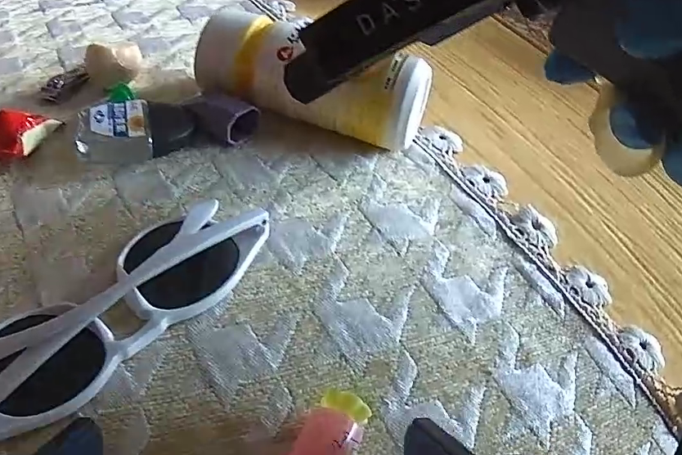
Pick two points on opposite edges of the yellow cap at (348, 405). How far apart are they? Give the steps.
Physical size ~ 1.5 cm
Edge pixels: (323, 394), (371, 415)
Apparent size = sqrt((371 - 323)**2 + (415 - 394)**2) = 52 px
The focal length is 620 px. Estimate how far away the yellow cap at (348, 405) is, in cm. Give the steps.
Depth = focal length * physical size / apparent size = 620 * 1.5 / 52 = 17.9 cm
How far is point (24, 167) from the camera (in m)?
0.257
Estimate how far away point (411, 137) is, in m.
0.272
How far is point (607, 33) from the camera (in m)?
0.152
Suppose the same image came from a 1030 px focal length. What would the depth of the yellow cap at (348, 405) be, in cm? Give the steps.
Depth = focal length * physical size / apparent size = 1030 * 1.5 / 52 = 29.7 cm
